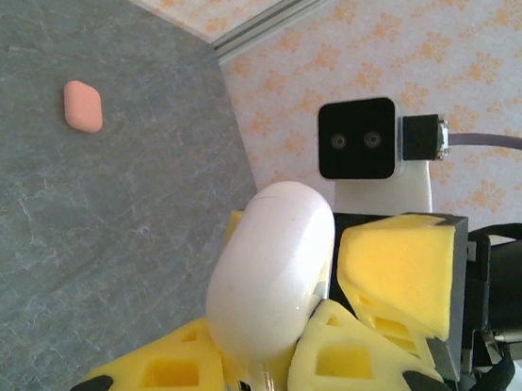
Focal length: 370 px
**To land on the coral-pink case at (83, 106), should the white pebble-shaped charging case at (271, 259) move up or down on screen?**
Up

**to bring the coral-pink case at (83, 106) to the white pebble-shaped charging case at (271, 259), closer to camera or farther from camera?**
Closer

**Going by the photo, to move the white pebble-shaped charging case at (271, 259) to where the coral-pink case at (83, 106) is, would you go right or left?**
Left

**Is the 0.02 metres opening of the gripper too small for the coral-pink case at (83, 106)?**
Yes

